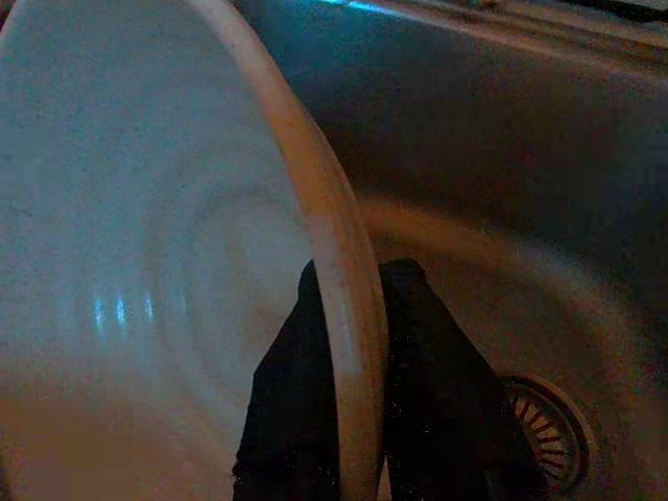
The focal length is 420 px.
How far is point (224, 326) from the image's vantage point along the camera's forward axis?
0.136 metres

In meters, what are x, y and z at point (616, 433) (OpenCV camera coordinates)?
(0.198, 0.135, 0.286)

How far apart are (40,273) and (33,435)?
0.057 meters

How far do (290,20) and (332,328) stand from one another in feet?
0.957

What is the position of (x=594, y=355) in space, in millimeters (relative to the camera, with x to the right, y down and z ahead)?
(197, 87, 311)

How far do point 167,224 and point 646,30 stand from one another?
36.3cm

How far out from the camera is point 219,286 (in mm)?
135

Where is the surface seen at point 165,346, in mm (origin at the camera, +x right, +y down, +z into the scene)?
(-62, 38, 149)

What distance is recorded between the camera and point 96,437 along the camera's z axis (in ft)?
0.480

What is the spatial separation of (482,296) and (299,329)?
0.981 feet

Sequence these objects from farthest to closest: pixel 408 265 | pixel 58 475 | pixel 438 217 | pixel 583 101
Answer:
1. pixel 438 217
2. pixel 583 101
3. pixel 58 475
4. pixel 408 265

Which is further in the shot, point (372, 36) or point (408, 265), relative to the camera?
point (372, 36)

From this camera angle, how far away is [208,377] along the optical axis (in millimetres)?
142

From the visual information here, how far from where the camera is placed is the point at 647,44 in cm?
28.5

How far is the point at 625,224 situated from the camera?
0.303m

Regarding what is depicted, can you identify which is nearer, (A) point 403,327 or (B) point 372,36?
(A) point 403,327

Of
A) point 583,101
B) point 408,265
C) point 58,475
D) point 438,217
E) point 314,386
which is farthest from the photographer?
point 438,217

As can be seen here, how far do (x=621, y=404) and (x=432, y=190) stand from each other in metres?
0.208

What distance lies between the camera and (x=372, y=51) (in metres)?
0.293

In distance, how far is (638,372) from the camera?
0.295 m

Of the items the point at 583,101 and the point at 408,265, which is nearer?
the point at 408,265

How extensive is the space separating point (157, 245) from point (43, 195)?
41mm

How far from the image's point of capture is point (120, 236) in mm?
147
